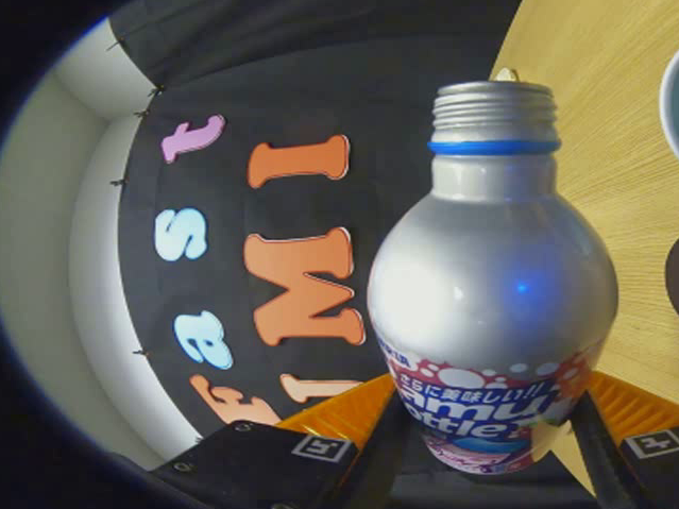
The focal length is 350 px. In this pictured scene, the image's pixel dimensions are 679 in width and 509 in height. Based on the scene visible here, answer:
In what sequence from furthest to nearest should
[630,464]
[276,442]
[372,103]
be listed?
[372,103], [276,442], [630,464]

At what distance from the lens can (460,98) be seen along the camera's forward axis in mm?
70

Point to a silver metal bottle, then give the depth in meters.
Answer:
[491, 278], 0.068 meters

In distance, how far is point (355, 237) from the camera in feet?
2.28

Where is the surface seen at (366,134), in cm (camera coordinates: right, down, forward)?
(3.9, -27.6, 67.1)

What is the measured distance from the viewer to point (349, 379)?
0.72 meters

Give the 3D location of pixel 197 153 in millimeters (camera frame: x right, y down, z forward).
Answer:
(-356, -252, 740)

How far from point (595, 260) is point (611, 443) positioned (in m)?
0.06

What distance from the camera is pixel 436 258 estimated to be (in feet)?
0.25

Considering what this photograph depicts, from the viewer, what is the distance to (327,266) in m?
0.71

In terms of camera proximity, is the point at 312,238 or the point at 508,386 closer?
the point at 508,386

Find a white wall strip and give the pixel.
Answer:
(100, 257)

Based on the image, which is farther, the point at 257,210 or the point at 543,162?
the point at 257,210

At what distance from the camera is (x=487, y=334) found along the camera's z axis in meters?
0.07

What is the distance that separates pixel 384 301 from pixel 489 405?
0.04 meters

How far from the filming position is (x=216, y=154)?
734 millimetres

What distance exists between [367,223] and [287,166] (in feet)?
0.71

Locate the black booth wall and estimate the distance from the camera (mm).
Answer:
[300, 77], 685 mm

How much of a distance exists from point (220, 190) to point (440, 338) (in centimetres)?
74.7

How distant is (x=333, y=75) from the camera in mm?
670
